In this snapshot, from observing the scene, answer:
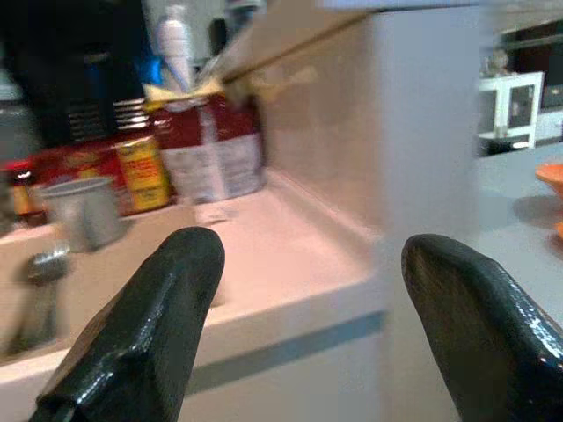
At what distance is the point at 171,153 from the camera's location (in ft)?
1.778

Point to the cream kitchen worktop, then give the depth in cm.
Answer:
(291, 264), 31.8 cm

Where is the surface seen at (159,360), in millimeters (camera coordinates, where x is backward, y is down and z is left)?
(-62, 26, 22)

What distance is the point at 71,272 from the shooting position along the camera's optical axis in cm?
37.8

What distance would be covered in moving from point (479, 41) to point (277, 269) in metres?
0.228

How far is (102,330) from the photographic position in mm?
60

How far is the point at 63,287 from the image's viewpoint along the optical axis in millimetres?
347

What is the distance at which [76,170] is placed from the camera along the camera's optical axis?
52.2 centimetres

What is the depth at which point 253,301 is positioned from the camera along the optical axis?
268 millimetres

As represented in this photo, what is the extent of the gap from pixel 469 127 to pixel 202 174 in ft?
1.281

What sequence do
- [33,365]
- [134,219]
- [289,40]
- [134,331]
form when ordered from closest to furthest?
[134,331]
[33,365]
[289,40]
[134,219]

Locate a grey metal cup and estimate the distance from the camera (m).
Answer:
(84, 211), 0.410 m

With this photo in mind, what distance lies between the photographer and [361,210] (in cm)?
31.2

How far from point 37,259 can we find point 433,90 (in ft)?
1.371

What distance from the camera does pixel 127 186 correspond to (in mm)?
541

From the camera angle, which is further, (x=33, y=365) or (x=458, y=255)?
(x=33, y=365)

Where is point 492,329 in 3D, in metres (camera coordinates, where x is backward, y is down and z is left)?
(-0.064, 0.021, -0.037)

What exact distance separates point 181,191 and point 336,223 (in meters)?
0.307

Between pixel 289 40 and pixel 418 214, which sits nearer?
pixel 418 214
